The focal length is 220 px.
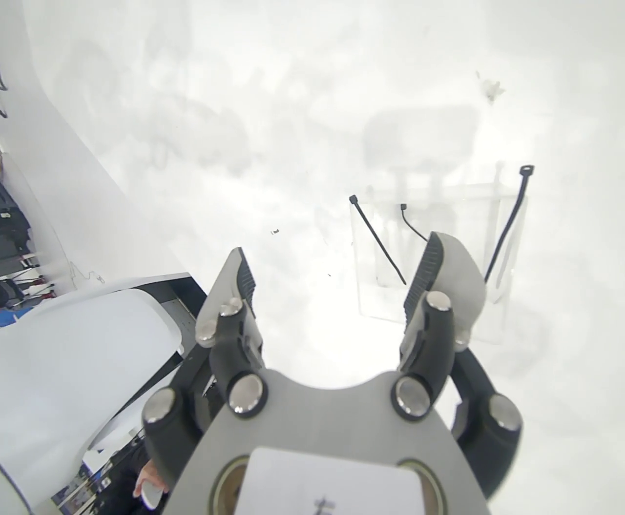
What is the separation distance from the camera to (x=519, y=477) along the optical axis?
0.206 metres

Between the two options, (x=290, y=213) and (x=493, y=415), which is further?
(x=290, y=213)

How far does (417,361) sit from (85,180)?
294.2 cm

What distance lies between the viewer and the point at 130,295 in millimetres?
370

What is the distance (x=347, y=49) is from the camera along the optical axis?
0.152 m

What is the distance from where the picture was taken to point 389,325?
0.214 m

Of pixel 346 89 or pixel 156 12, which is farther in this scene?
pixel 156 12

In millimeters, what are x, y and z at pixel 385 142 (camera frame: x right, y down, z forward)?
(40, -73, 161)

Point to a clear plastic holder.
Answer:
[442, 209]

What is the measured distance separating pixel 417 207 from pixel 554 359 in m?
0.149

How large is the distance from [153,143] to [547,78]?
0.381 metres

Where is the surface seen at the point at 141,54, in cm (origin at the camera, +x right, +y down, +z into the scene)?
(-20.6, -20.2, 23.6)

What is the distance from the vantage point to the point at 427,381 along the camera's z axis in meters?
0.063

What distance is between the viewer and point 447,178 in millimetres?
151

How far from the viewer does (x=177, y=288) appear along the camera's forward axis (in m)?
0.681

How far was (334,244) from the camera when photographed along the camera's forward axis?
21.1 centimetres

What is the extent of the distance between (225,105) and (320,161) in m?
0.115

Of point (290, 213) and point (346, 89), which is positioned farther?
point (290, 213)
